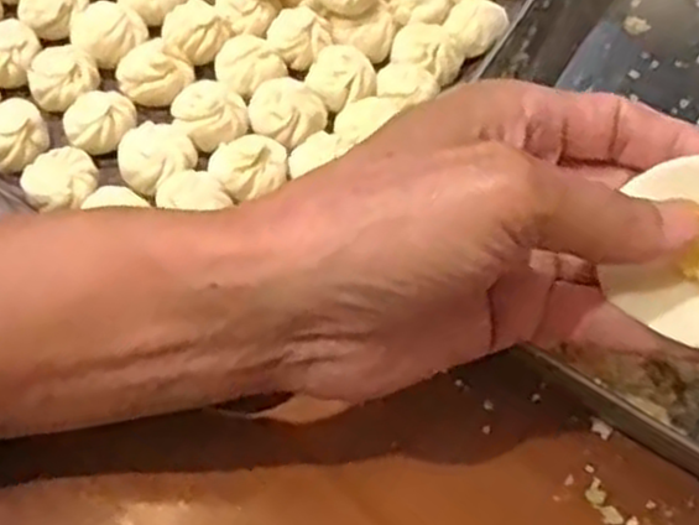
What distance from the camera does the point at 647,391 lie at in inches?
13.41

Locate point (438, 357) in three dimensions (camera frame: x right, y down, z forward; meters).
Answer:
(0.025, 0.027, 0.274)

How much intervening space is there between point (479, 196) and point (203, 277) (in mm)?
73

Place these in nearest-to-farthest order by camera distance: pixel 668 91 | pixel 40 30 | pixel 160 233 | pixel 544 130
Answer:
pixel 160 233 → pixel 544 130 → pixel 40 30 → pixel 668 91

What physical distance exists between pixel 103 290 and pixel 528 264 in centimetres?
12.4

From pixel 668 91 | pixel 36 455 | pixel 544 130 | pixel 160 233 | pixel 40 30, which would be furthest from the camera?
pixel 668 91

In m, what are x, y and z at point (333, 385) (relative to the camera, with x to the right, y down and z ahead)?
(-0.005, 0.034, 0.262)

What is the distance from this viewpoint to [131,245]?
24.4 cm

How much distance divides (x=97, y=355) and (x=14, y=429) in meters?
0.044

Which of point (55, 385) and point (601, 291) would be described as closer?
point (55, 385)

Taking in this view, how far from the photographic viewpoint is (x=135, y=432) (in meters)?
0.329

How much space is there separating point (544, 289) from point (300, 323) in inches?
3.33

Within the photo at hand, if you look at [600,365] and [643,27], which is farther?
[643,27]

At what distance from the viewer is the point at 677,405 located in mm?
347

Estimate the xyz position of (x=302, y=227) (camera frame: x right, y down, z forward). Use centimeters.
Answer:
(-1.2, -0.9, 23.5)

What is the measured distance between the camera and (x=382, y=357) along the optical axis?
0.255 metres

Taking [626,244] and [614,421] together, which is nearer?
[626,244]

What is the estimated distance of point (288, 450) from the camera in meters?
0.330

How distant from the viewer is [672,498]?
337 mm

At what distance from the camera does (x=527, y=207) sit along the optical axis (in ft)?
0.764

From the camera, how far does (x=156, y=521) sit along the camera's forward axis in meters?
0.317

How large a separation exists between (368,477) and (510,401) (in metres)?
0.059

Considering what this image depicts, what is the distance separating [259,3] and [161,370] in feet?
0.619
